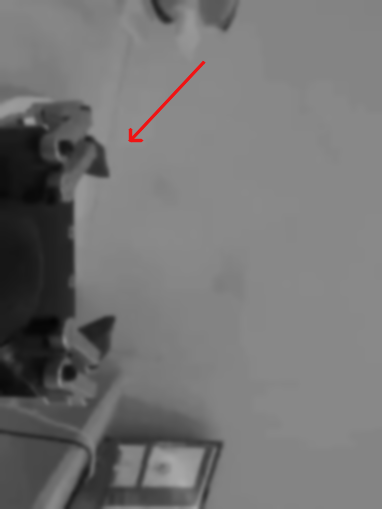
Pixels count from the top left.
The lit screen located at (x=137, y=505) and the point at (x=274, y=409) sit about 0.355 m from each other.
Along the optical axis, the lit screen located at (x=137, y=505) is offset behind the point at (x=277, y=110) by 0.117 m.
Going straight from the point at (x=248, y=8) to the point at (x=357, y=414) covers 0.840 m.
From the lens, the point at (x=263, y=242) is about 0.676 m away.
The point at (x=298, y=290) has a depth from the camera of 0.684 m.
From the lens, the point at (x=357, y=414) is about 0.717 m away.
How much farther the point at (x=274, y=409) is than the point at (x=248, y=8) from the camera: 0.123 m.
